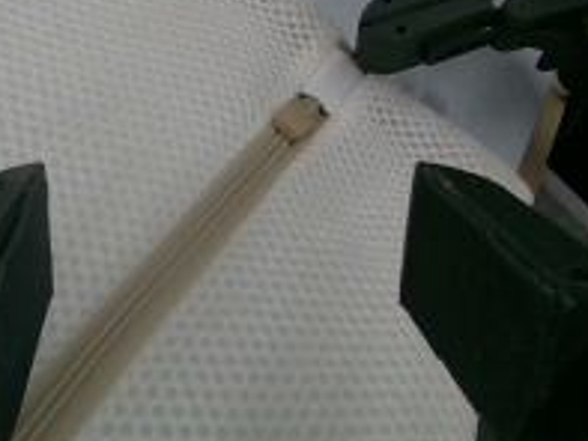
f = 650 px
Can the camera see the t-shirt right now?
No.
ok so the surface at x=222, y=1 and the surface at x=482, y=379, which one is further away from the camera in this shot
I'd go with the surface at x=222, y=1.
